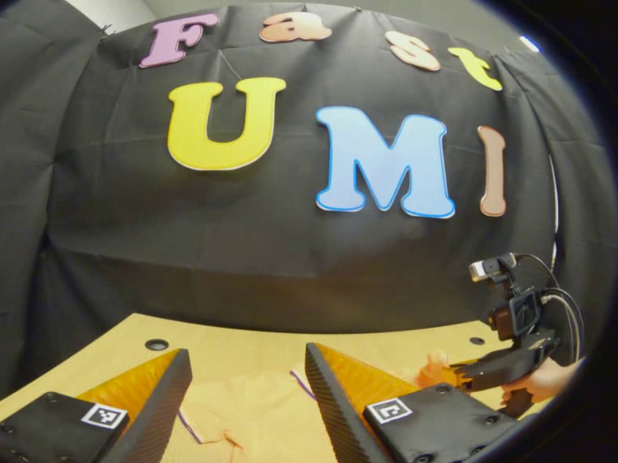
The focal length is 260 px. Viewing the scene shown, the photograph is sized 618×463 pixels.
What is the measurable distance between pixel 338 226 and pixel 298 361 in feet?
1.236

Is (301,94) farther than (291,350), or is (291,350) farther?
(301,94)

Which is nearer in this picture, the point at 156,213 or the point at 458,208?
the point at 156,213

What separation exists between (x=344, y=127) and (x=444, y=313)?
0.716 metres

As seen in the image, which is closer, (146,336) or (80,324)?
(146,336)

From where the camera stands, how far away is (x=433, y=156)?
2.224ft

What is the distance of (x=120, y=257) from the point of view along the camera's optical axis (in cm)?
56.2

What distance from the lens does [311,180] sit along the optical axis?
0.637 metres

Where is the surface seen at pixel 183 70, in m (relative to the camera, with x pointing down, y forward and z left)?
(-0.642, 0.617, 0.378)

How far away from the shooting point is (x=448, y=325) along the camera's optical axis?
27.62 inches

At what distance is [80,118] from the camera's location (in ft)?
1.824

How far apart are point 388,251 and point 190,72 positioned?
88.3 centimetres

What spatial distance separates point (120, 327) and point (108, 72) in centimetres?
110.3

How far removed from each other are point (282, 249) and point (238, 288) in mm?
164

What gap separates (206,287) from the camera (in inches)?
23.91

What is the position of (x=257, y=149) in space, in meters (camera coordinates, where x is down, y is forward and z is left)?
(-0.247, 0.621, 0.126)

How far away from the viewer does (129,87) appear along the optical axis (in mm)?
590

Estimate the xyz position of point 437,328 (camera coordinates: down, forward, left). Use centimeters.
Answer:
(33.5, 67.9, -43.2)

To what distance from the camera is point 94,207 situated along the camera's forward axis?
549 millimetres

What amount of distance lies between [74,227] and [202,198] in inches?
18.39

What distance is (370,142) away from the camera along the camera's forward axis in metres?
0.650
